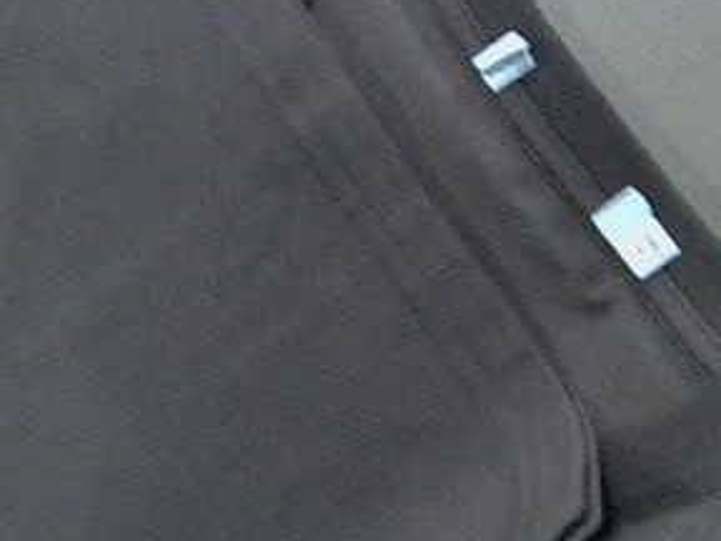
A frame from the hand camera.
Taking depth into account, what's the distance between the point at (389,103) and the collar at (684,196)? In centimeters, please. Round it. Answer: 8 cm
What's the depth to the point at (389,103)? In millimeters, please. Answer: 294 mm
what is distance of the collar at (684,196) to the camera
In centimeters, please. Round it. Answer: 28 cm
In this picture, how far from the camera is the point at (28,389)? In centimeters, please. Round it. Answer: 31 cm
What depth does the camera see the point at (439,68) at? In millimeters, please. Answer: 294 mm
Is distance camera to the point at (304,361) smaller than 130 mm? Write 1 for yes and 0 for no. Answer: 0
